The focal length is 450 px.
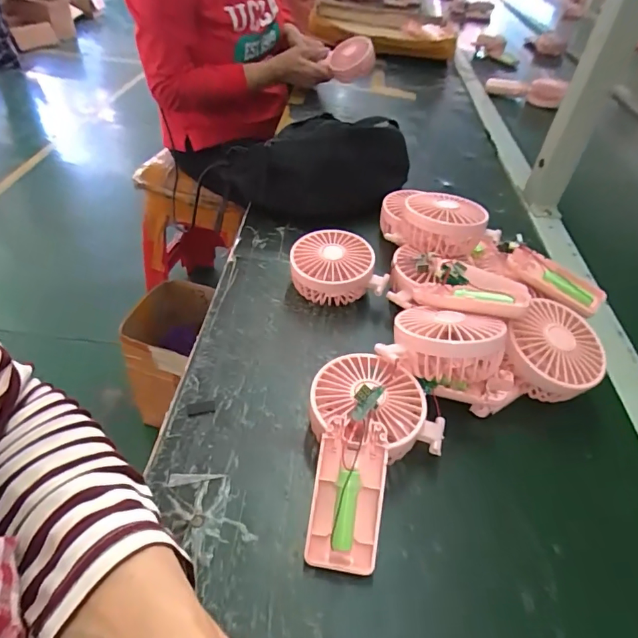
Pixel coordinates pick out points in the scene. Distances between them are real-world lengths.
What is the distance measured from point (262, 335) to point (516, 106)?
97.6cm

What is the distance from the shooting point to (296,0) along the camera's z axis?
1510 millimetres

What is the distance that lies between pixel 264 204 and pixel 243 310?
7.79 inches

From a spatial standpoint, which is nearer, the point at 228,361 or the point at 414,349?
the point at 414,349

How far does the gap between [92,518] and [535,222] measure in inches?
24.87

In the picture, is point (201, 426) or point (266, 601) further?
point (201, 426)

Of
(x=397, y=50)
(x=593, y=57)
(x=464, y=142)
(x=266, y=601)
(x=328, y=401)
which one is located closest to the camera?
(x=266, y=601)

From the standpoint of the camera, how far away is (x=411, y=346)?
35.1cm

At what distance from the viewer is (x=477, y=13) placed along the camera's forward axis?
183.2 centimetres

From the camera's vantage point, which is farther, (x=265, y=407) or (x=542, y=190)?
(x=542, y=190)

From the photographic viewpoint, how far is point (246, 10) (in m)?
0.83

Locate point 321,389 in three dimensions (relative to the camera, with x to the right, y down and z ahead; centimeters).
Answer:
(0.2, 5.5, 34.6)

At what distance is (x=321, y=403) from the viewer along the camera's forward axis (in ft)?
1.11

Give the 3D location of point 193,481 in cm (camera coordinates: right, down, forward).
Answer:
(-9.3, 12.0, 32.9)

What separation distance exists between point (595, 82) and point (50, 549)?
696mm

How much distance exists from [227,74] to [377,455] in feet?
2.69

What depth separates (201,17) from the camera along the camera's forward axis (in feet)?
2.67

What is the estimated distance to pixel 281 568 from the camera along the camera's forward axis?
293 mm

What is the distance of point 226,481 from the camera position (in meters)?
0.33

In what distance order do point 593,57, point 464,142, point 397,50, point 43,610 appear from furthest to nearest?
point 397,50 → point 464,142 → point 593,57 → point 43,610

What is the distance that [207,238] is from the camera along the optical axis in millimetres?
1466

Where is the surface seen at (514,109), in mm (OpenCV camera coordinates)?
(474, -506, 1080)

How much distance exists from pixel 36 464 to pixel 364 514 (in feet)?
0.65
